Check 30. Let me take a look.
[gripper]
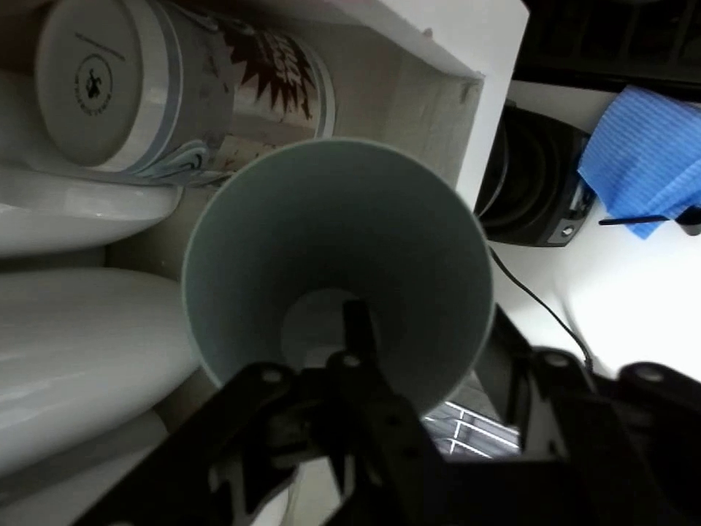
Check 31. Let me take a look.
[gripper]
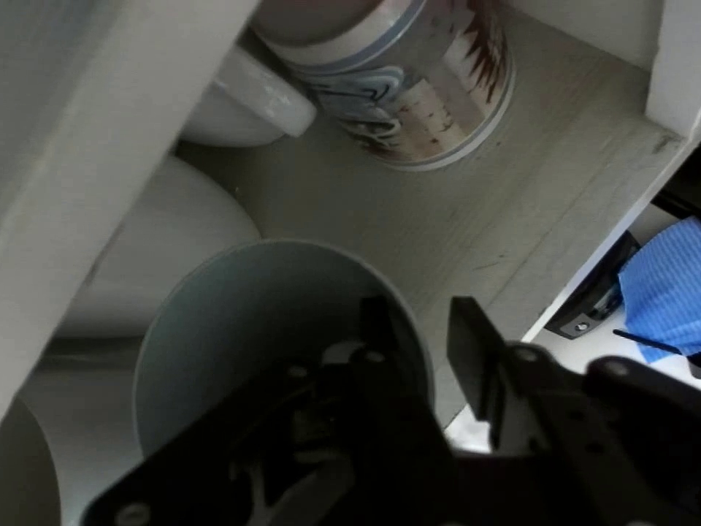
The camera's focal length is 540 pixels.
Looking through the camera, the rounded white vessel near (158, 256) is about 0.226 metres away.
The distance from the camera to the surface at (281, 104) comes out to 0.214 metres.
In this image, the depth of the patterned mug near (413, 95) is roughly 0.209 metres.
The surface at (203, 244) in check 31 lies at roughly 0.252 metres from the camera.
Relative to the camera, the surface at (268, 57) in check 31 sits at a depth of 0.208 metres.
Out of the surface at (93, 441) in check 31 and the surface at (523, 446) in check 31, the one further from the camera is the surface at (93, 441) in check 31.
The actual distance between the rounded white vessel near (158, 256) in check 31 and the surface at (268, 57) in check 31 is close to 0.094 metres.
